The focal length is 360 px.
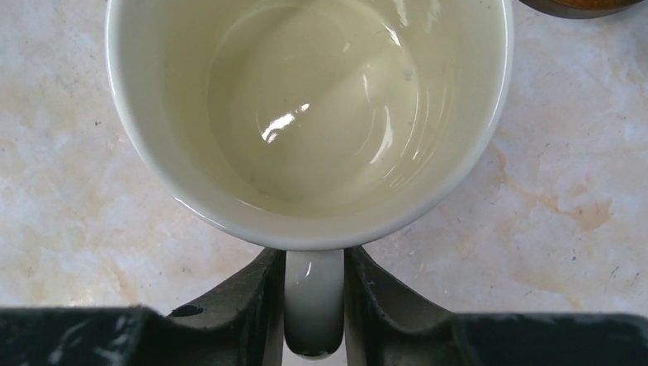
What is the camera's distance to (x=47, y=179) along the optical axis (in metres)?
0.175

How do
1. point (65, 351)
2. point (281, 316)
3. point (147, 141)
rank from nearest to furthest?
point (65, 351) < point (147, 141) < point (281, 316)

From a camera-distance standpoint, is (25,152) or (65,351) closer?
(65,351)

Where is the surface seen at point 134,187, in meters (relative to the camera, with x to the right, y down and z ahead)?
(-0.093, 0.002, 0.176)

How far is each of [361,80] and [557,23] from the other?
0.373 feet

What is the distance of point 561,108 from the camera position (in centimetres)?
17.3

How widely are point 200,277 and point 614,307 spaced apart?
215 mm

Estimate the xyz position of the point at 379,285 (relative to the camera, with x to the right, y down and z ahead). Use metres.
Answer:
(0.014, 0.026, 0.091)

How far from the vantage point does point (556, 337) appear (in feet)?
0.105

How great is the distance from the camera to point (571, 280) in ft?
0.592

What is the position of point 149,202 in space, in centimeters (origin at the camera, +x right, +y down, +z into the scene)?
(-8.6, 1.0, 17.6)

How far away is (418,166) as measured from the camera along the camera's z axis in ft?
0.337

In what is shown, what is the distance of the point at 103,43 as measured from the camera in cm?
17.0

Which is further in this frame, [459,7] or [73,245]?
[73,245]

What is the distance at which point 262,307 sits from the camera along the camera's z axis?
7.8 cm

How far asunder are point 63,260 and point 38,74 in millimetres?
92

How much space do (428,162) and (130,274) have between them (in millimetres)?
160

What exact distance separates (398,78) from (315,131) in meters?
0.034

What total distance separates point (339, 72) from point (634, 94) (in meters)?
0.153

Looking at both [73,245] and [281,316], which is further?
[73,245]

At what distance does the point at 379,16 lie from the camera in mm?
123

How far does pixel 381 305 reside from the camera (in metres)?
0.077

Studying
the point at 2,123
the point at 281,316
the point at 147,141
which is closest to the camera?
the point at 147,141
